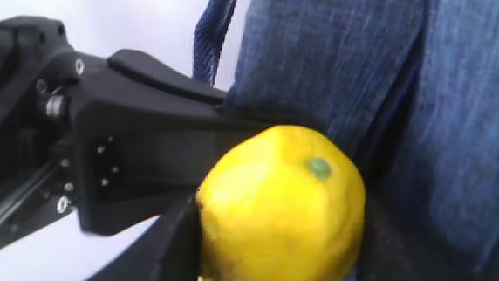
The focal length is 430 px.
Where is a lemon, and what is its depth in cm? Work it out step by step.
Pixel: (279, 242)
Endpoints: (202, 234), (362, 236)
Span in the image = √((362 − 202)² + (236 − 234)²) = 160 px
Physical span ≈ 4.0 cm
Depth = focal length × physical span ÷ span in the image = 430 × 4.0 ÷ 160 = 10.8 cm
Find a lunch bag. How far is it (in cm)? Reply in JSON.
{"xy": [454, 85], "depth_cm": 10.2}
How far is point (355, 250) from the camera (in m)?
0.110
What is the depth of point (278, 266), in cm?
10.2
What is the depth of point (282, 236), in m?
0.101
